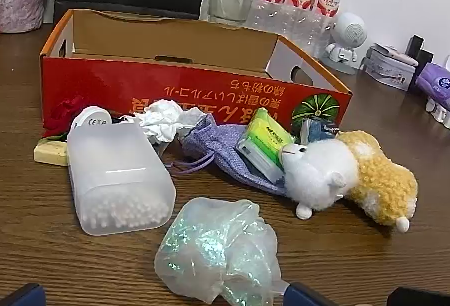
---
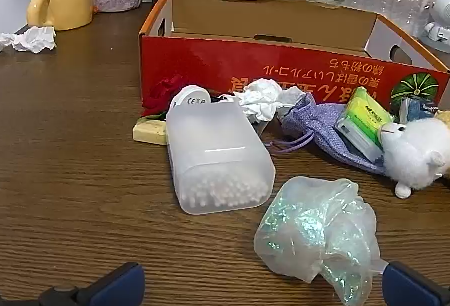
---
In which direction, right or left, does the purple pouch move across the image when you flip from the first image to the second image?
Right
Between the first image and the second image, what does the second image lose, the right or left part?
Right
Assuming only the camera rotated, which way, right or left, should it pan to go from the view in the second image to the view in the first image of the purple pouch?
Right
